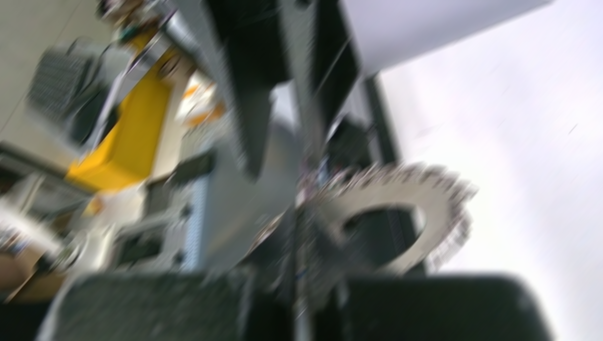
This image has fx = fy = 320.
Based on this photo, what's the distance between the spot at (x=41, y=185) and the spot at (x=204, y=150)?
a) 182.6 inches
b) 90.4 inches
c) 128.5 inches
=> b
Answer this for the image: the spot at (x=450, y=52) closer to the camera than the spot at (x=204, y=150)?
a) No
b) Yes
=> b
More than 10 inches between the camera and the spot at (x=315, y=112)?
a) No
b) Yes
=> a
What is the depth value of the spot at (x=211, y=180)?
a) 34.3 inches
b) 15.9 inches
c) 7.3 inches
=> a
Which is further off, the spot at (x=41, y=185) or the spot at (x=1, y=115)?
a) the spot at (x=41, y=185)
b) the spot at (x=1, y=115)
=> a
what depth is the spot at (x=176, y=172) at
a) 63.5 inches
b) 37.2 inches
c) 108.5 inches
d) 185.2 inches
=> b
